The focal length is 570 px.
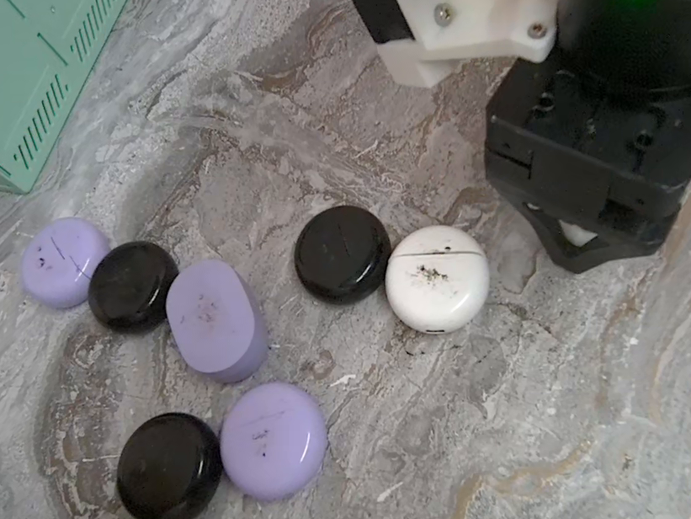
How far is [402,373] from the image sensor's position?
26.2 cm

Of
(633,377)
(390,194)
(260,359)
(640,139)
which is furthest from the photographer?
(390,194)

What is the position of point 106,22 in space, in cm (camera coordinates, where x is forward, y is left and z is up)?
(41.8, 15.9, 14.8)

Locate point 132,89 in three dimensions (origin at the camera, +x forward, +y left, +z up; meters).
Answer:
(0.392, 0.135, 0.100)

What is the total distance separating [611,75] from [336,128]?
0.184 meters

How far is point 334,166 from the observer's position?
0.323m

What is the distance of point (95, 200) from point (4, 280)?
68mm

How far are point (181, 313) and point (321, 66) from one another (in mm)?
166

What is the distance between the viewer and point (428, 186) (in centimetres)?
30.0

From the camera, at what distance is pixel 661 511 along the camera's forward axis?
0.207m

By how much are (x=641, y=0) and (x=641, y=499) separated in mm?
171

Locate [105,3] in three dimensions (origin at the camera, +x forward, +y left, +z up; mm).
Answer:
(415, 158, 158)

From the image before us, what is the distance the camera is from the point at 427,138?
1.028 ft

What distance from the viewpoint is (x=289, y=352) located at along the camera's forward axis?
0.930 ft

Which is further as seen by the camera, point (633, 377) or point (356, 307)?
point (356, 307)

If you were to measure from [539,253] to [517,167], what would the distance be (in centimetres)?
9.0

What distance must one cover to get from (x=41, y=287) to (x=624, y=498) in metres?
0.306

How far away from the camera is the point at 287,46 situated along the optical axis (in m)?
0.371

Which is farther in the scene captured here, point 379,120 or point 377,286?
point 379,120

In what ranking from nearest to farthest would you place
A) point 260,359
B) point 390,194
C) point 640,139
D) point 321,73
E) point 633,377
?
point 640,139, point 633,377, point 260,359, point 390,194, point 321,73

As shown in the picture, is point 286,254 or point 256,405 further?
point 286,254

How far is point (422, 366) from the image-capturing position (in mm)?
261

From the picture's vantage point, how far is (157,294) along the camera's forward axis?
0.986 feet
